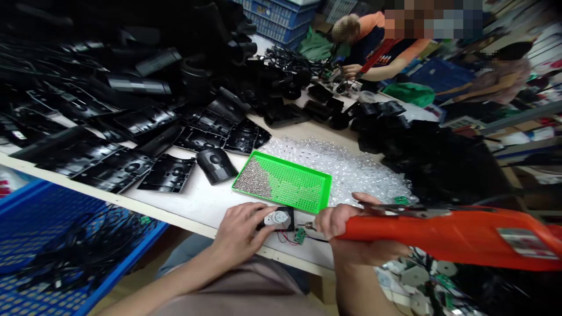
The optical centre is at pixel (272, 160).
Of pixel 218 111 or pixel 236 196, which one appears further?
pixel 218 111

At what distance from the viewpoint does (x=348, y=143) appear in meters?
0.561

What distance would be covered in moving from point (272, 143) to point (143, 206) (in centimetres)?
36.3

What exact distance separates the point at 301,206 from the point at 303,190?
55 millimetres

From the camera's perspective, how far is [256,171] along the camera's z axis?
1.228ft

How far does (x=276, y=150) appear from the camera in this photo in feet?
1.411

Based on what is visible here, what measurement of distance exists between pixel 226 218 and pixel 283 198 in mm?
152

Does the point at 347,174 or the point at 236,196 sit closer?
the point at 236,196

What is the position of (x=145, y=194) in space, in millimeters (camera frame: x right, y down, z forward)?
(-266, 95, 292)

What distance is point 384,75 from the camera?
74.3 cm

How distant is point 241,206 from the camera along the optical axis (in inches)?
10.56

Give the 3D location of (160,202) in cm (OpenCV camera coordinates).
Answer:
(-23.9, 12.0, 29.6)

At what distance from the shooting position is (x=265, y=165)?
39.7 cm

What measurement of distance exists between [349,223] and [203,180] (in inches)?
12.63

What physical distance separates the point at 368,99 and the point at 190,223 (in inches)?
40.94

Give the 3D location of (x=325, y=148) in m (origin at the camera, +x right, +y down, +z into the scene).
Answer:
(0.184, -0.054, 0.490)

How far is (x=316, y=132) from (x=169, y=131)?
47.2 cm

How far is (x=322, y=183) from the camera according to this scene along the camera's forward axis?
1.372ft

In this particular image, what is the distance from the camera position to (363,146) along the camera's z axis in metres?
0.595

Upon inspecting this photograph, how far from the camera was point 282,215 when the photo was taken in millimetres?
293
